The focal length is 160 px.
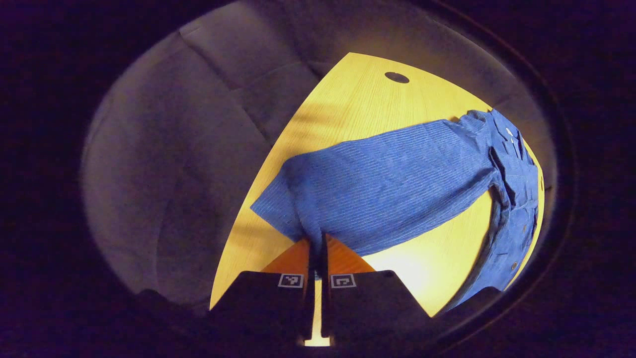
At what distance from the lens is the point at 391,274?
66 mm

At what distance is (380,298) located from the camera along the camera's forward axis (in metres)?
0.053

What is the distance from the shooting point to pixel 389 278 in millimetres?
64

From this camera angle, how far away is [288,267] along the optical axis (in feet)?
0.310

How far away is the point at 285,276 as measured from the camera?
77mm
